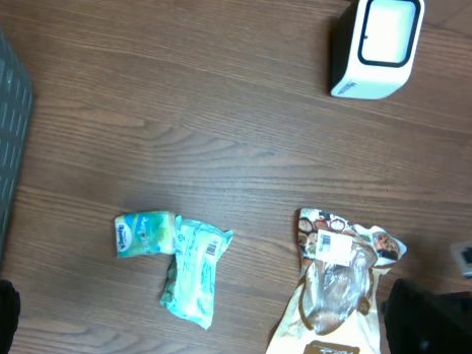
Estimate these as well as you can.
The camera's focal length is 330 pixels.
Input: How wide does the hand have to open to take the white label near 334,242?
a. 6.3 in
b. 2.0 in
c. 3.5 in
Output: b
Input: In this picture, how far from the camera is the white label near 334,242?
a. 11.4 in
b. 17.8 in
Output: b
